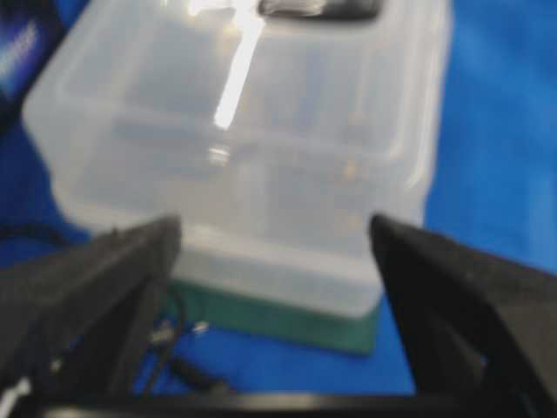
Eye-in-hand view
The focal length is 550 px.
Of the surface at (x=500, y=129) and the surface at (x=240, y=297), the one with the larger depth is the surface at (x=500, y=129).
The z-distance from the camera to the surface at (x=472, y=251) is 0.122 meters.
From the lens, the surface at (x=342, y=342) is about 0.313 meters away.
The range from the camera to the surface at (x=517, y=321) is 0.089 meters.
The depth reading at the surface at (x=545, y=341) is 0.088 meters.
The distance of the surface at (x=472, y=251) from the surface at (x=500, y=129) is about 0.317 meters.
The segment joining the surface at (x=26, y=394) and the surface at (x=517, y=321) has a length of 0.078 meters.
